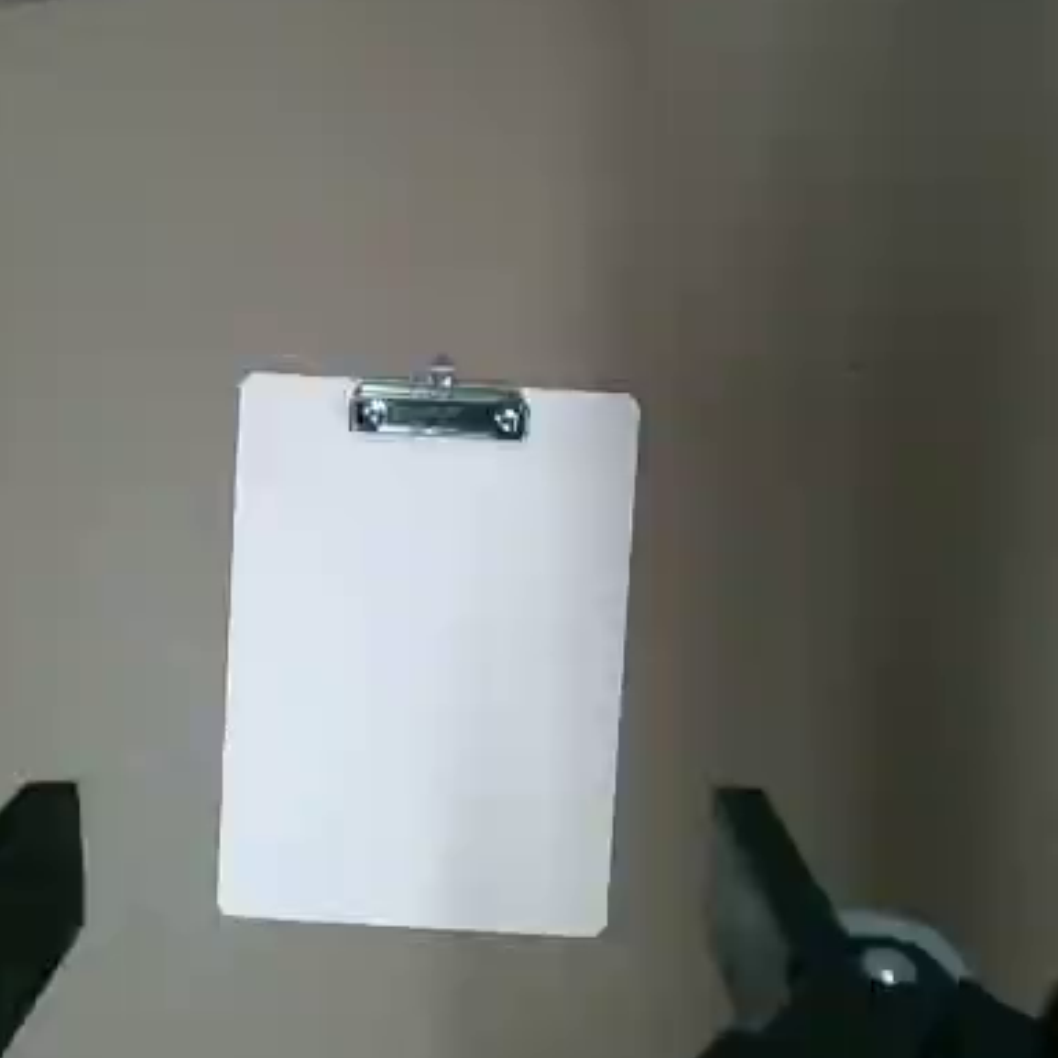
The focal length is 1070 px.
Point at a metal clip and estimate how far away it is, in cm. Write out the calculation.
Location: (427, 402)
Opposite edges: (353, 393), (526, 404)
Apparent size = √((526 − 353)² + (404 − 393)²) = 173 px
Real size ≈ 9.7 cm
Distance = focal length × real size ÷ apparent size = 1070 × 9.7 ÷ 173 = 60.0 cm
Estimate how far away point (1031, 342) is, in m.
0.597
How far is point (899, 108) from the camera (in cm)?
59.4
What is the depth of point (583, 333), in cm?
59.8
